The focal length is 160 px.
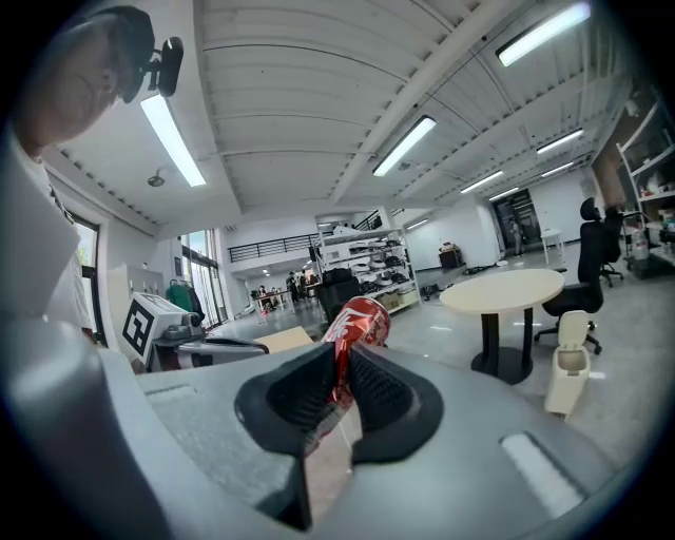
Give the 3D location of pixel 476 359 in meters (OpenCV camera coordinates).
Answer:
(1.246, 0.869, 1.110)

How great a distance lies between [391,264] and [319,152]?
7.821ft

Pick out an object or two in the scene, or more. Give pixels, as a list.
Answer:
- can (355, 326)
- bin (571, 362)

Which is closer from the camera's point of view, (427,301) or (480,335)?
(480,335)

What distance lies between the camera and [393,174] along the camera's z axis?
9.425 feet

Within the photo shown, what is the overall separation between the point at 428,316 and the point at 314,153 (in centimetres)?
316.0

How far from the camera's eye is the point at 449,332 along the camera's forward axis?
180.7cm

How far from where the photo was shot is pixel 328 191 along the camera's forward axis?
3046mm

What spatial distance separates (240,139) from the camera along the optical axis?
1.301 m

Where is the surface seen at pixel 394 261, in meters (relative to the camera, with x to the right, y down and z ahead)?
(1.077, -0.118, 3.228)

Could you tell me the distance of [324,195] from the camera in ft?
10.408

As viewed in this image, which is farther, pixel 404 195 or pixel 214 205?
pixel 404 195

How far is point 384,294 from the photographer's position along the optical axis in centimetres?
309.1

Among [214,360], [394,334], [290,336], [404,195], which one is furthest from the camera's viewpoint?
[404,195]

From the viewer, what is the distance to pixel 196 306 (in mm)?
2579

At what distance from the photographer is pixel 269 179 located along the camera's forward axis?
217.9 centimetres

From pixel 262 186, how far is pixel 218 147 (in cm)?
102.3

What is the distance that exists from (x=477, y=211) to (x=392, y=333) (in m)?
4.488
